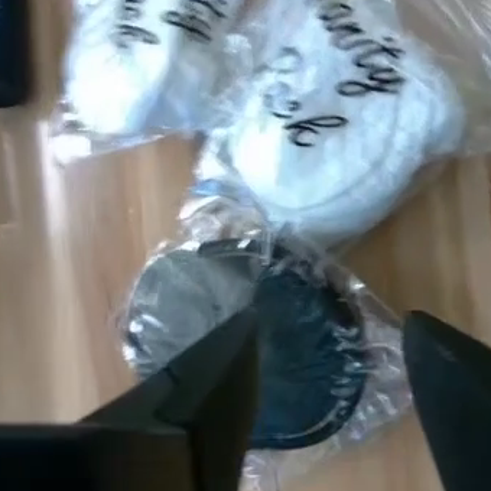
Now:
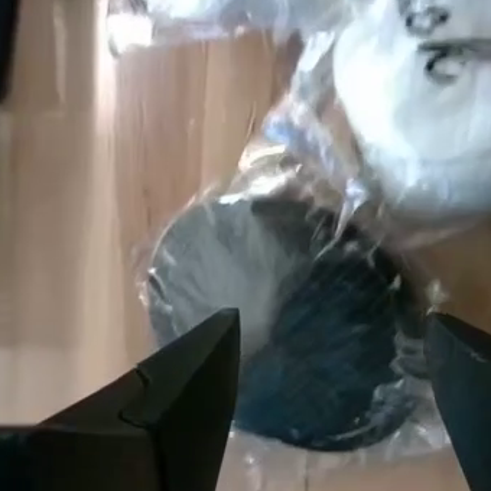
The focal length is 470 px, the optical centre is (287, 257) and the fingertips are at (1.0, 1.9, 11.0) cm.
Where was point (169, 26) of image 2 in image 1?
[102, 140]
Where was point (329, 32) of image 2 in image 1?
[223, 127]
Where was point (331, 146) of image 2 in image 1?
[247, 192]
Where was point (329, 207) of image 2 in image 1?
[257, 239]
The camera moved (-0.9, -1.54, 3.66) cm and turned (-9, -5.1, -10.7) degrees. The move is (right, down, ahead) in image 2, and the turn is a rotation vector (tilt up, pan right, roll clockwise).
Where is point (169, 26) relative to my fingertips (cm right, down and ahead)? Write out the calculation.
Match in image 1: (102, 140)
Lens distortion: small
Corrected for the turn = (102, 140) rotated by (9, 5.1, 10.7) degrees = (172, 33)
Parallax in y = 33 - 26 = 7 px, too small to triangulate
Depth ~ 14.6 cm
Right of the camera = (x - centre x) * depth / focal length = (169 - 287) * 14.6 / 470 = -3.7 cm
Down from the camera = (y - centre y) * depth / focal length = (26 - 257) * 14.6 / 470 = -7.2 cm
From the fingertips = (right, down, depth) - fingertips = (-3.7, -7.2, 14.6) - (1.0, 1.9, 11.0) = (-4.7, -9.1, 3.6) cm
Would closing now pinch that exact spot? no
